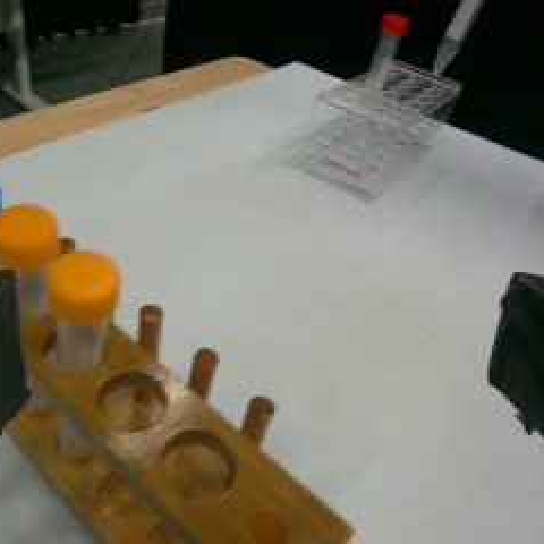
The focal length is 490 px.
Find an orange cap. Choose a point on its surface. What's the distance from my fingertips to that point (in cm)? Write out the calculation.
Where the fingertips would meet: pixel (252, 305), depth ≈ 11.4 cm
Orange cap: pixel (26, 241), depth ≈ 15.1 cm
Forward = object depth - fingertip depth = 15.1 - 11.4 = 3.7 cm
Right of the fingertips ≈ -6.6 cm
Down from the fingertips ≈ -1.7 cm
Distance = sqrt(forward^2 + right^2 + down^2) = sqrt(3.7^2 + (-6.6)^2 + (-1.7)^2) = 7.8 cm
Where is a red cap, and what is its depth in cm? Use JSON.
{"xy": [395, 23], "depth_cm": 42.8}
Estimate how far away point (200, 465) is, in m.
0.167
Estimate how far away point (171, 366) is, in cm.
27.8
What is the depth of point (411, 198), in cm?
45.3
